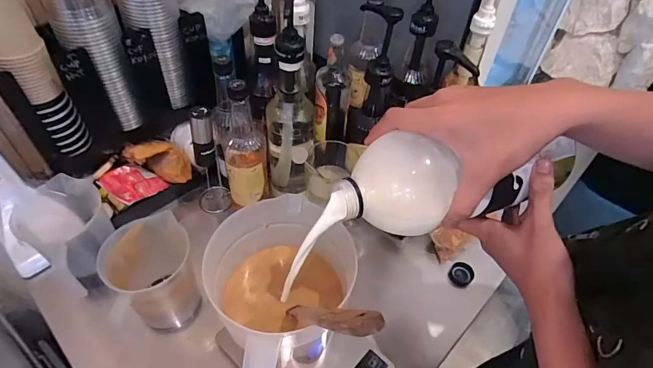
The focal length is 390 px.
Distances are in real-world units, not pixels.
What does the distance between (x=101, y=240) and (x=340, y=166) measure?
41.5cm

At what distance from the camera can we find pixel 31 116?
57.7cm

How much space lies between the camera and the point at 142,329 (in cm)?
59.8

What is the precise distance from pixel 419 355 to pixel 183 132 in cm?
60.2

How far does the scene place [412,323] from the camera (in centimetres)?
70.2

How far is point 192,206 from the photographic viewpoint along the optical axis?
761 millimetres

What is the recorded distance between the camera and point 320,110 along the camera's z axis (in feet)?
2.455

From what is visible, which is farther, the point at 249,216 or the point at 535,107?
the point at 249,216

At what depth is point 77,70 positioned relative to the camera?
581 mm

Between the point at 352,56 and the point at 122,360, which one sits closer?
the point at 122,360

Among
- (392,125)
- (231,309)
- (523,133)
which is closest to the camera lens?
(523,133)

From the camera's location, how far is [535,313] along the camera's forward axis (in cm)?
36.5

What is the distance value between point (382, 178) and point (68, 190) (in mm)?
499

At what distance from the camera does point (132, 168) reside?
709 mm

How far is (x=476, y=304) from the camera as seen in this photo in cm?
67.6

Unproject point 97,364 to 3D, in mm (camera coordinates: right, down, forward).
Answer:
(-331, 261, 566)

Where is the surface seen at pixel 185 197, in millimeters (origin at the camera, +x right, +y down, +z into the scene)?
(-276, 27, 768)

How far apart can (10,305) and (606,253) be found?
42.48 inches

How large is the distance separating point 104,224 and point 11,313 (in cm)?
44.8

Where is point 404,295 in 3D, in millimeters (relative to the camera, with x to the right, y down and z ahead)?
(143, 204, 712)

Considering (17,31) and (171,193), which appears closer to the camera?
(17,31)

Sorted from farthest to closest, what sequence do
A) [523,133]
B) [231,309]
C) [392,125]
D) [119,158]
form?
1. [119,158]
2. [231,309]
3. [392,125]
4. [523,133]

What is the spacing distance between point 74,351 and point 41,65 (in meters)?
0.416
